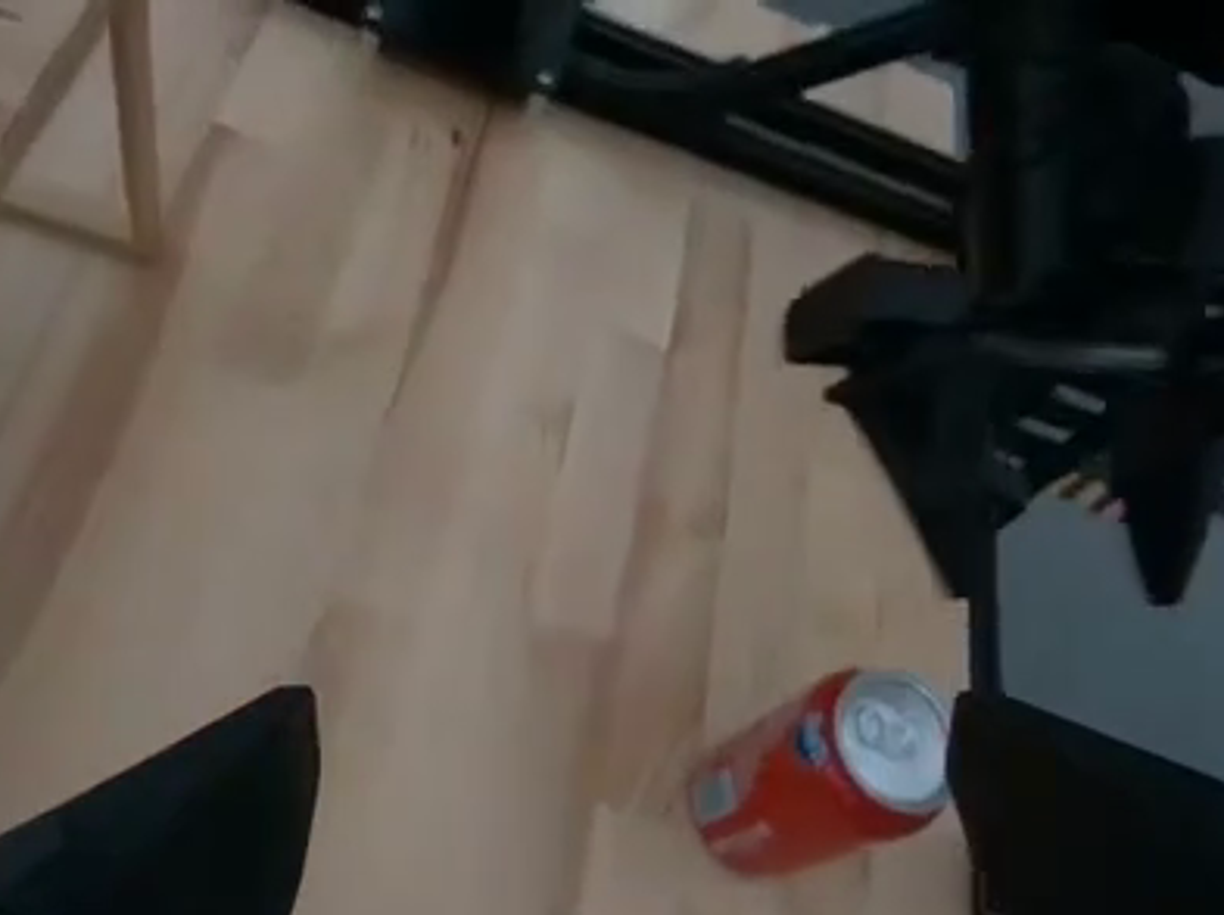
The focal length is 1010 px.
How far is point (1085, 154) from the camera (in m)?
0.31
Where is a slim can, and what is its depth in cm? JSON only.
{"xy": [817, 782], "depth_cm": 36.6}
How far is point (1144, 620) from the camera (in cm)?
185.1
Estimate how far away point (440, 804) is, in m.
0.43
